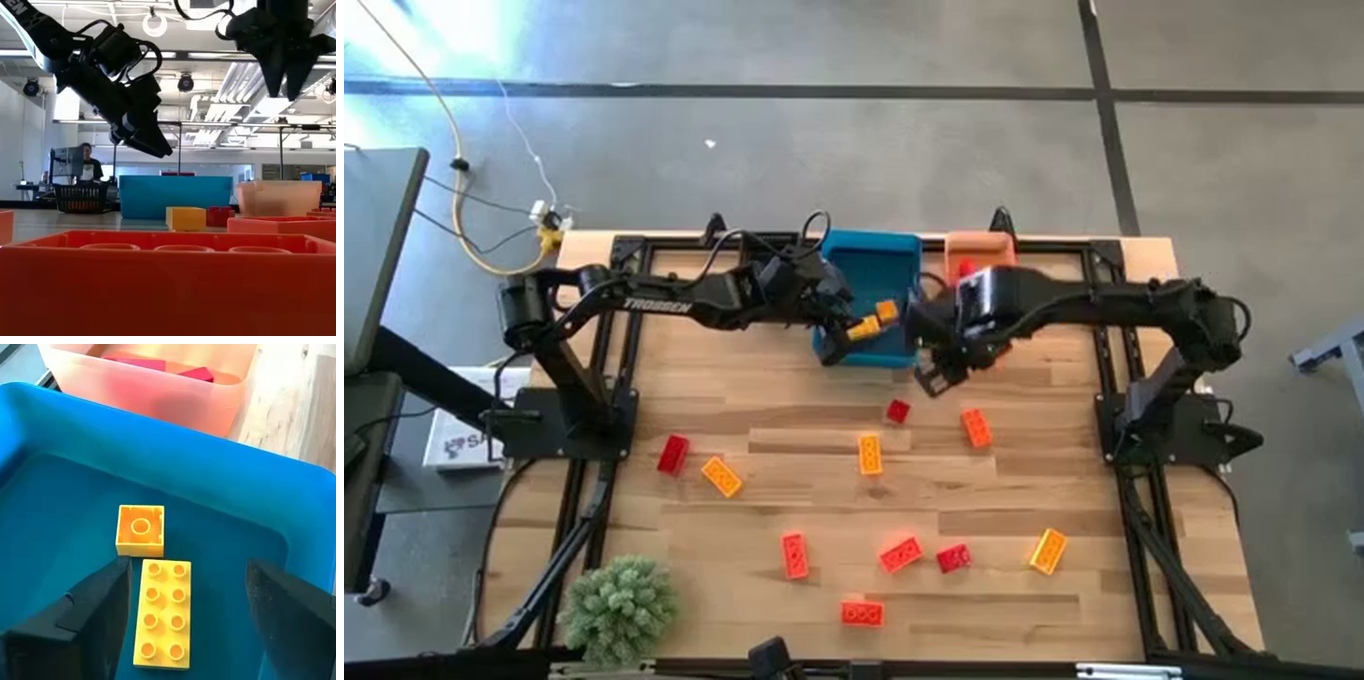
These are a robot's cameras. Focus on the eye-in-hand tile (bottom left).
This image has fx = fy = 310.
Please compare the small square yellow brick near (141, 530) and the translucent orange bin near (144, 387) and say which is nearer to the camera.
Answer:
The small square yellow brick
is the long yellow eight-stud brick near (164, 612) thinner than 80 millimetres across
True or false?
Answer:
True
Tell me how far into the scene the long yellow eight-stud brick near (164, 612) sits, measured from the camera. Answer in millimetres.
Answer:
184 millimetres
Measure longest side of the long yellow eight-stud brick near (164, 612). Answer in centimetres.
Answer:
6.3 centimetres
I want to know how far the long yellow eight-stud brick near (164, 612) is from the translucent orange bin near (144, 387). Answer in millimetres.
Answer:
177 millimetres
